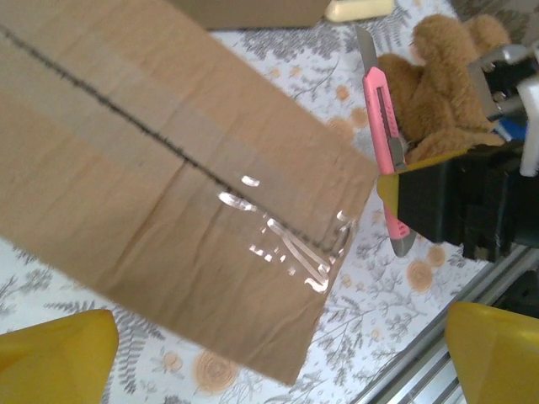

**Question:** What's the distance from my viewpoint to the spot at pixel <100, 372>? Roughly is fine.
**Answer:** It's roughly 87 mm from the lens.

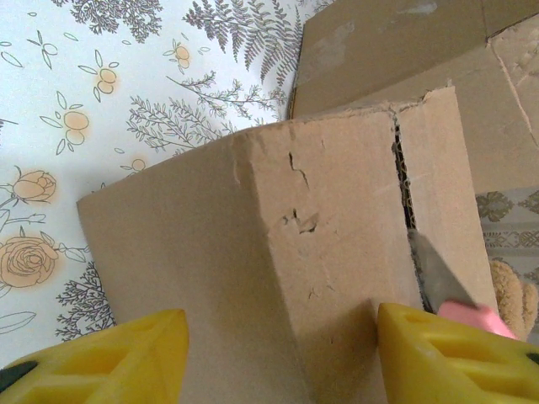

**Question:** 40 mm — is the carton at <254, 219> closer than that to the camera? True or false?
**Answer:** false

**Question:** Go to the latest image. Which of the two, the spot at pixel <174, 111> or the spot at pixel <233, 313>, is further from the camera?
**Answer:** The spot at pixel <174, 111> is farther.

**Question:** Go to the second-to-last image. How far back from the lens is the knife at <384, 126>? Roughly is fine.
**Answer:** About 271 mm from the camera.

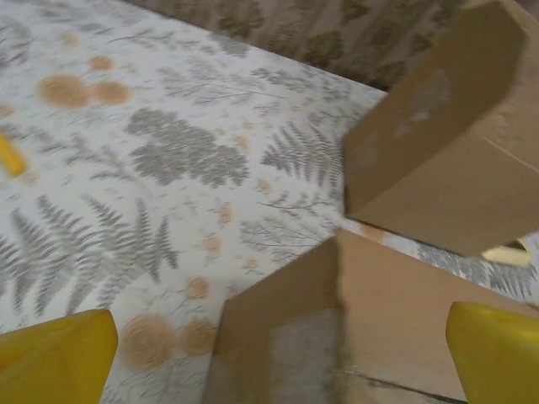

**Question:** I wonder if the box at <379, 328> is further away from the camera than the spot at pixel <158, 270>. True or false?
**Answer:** false

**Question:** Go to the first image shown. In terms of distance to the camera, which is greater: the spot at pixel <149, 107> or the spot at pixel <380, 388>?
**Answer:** Probably the spot at pixel <380, 388>.

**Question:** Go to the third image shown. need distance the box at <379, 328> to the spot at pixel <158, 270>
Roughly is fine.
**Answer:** I get 193 mm.

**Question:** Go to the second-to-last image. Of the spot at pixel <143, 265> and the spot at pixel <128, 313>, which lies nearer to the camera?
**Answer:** The spot at pixel <143, 265> is closer.

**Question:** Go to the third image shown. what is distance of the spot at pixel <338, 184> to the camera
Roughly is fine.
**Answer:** Roughly 426 mm.

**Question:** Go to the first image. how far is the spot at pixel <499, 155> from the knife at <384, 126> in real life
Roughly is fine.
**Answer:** 90 mm or so.

